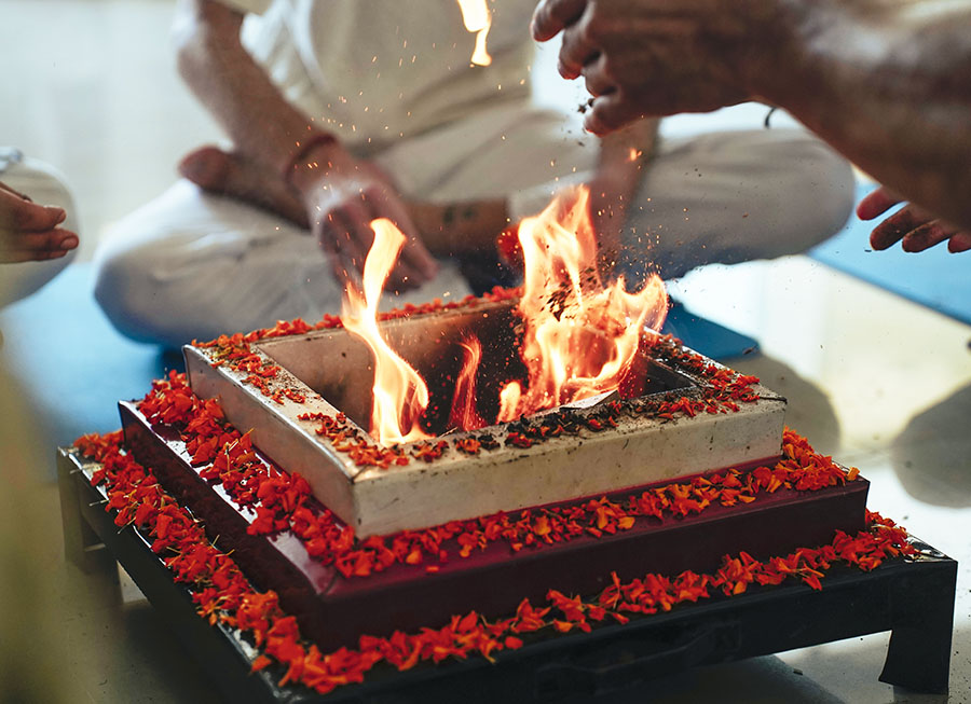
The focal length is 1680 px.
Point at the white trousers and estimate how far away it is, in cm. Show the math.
Position in the image: (467, 160)
Edge pixels: (100, 273), (850, 170)
Size in the image = √((850 − 100)² + (273 − 170)²) = 757 px
Real size ≈ 73.3 cm
Distance from the camera = focal length × real size ÷ size in the image = 1680 × 73.3 ÷ 757 = 162.7 cm
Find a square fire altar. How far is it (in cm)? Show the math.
Position in the image: (482, 477)
Edge pixels: (126, 444), (865, 487)
Size in the image = √((865 − 126)² + (487 − 444)²) = 740 px
Real size ≈ 45.0 cm
Distance from the camera = focal length × real size ÷ size in the image = 1680 × 45.0 ÷ 740 = 102.2 cm
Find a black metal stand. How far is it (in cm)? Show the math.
Position in the image: (575, 657)
Edge pixels: (70, 553), (951, 637)
Size in the image = √((951 − 70)² + (637 − 553)²) = 885 px
Real size ≈ 53.3 cm
Distance from the camera = focal length × real size ÷ size in the image = 1680 × 53.3 ÷ 885 = 101.2 cm
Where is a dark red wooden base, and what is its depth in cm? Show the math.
Position in the image: (492, 565)
Edge pixels: (222, 549), (859, 527)
Size in the image = √((859 − 222)² + (549 − 527)²) = 637 px
Real size ≈ 38.0 cm
Distance from the camera = focal length × real size ÷ size in the image = 1680 × 38.0 ÷ 637 = 100.2 cm
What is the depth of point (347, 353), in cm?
115.6
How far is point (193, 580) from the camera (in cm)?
103.3
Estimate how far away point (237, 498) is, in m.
1.032
